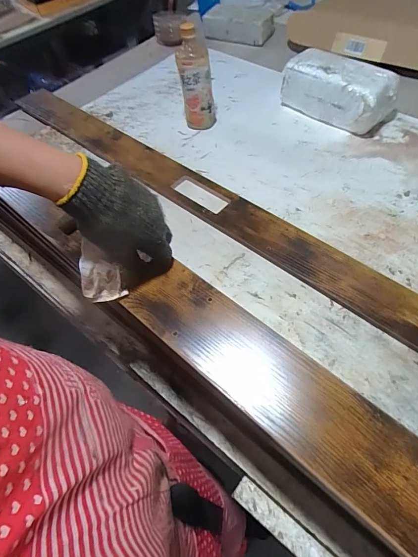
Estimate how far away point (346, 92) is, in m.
0.716
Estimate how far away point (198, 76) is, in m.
0.713
